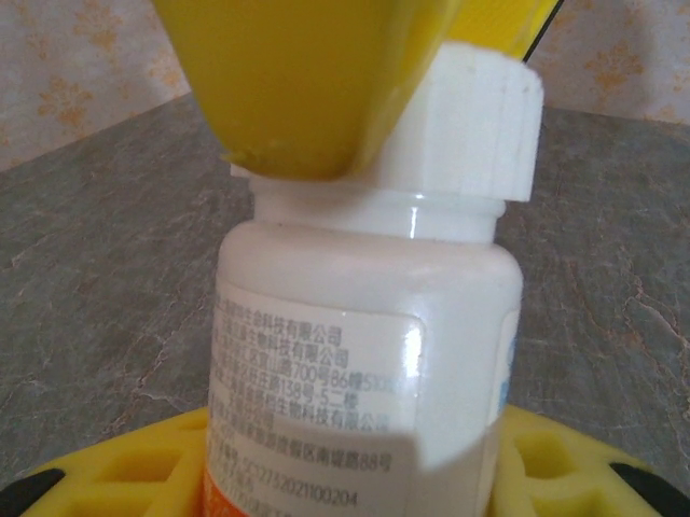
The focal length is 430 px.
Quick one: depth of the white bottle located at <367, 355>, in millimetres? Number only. 49
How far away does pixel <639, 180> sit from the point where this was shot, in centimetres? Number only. 36.0
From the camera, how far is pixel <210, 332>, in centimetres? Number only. 24.3
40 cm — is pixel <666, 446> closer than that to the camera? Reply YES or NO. YES
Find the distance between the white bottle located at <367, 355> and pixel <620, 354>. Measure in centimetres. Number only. 22.8
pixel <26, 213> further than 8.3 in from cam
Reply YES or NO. YES
